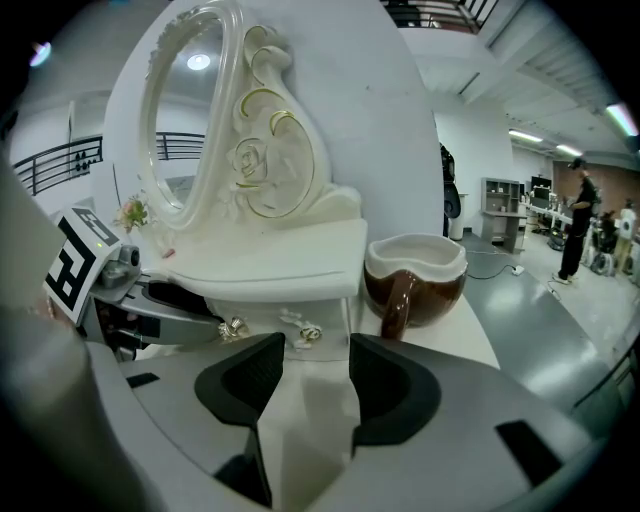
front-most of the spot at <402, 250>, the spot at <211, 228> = spot at <402, 250>
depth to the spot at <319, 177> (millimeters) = 159
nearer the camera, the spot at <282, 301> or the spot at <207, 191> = spot at <282, 301>
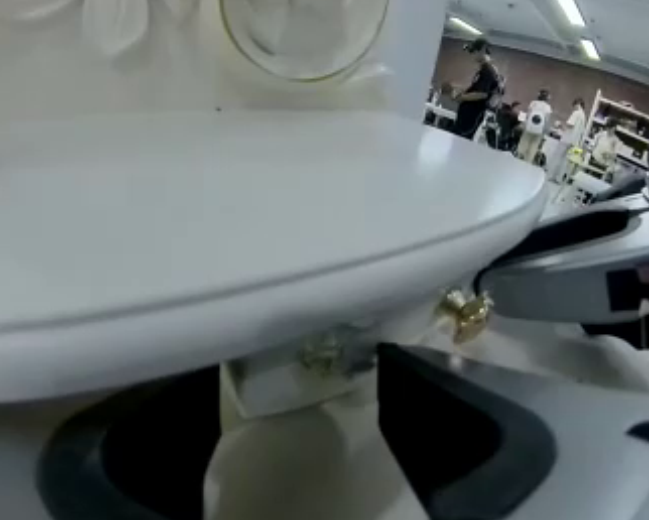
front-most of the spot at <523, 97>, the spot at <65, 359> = spot at <65, 359>
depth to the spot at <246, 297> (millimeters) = 47
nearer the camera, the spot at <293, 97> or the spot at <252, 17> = spot at <252, 17>
